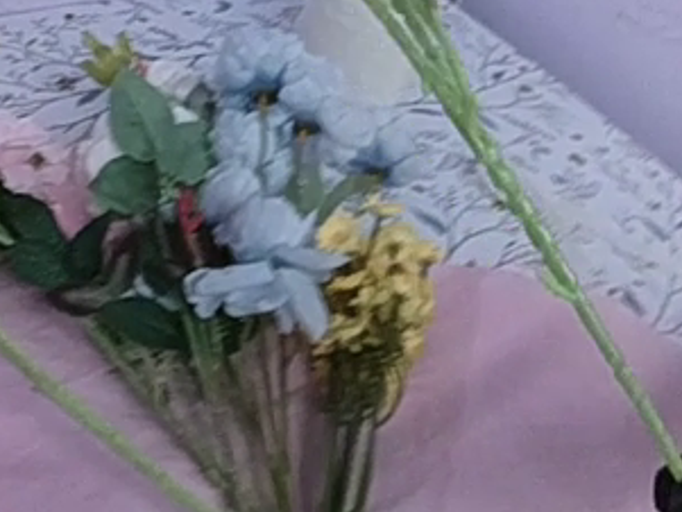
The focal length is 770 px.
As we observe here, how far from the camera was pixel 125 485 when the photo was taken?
31.3cm

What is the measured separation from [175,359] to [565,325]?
0.244 metres

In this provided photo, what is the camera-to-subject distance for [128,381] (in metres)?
0.349

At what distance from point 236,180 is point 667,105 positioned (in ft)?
1.700

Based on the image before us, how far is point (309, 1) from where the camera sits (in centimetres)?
55.6

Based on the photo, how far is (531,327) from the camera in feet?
1.471

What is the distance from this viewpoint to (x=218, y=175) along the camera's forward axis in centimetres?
39.8

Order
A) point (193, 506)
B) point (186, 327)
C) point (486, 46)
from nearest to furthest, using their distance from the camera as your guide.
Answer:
point (193, 506), point (186, 327), point (486, 46)

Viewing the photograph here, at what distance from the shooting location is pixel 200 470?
328 mm

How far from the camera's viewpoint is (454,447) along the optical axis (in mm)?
373

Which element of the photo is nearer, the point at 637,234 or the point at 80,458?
the point at 80,458

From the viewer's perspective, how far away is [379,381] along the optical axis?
36.5 cm

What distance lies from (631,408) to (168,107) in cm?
31.4

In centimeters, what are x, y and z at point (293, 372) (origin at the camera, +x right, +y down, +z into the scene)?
(-2.4, 5.8, 38.1)

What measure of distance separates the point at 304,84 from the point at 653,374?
0.925 feet

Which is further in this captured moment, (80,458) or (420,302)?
(420,302)

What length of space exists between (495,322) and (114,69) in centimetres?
26.9

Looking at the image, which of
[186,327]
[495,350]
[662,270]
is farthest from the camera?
[662,270]

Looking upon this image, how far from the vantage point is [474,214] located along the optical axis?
53.2cm

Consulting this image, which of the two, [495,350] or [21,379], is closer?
[21,379]

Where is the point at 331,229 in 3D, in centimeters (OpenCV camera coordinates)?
(-0.4, -1.2, 36.3)

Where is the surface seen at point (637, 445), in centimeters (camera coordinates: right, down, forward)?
(16.7, 11.1, 41.1)
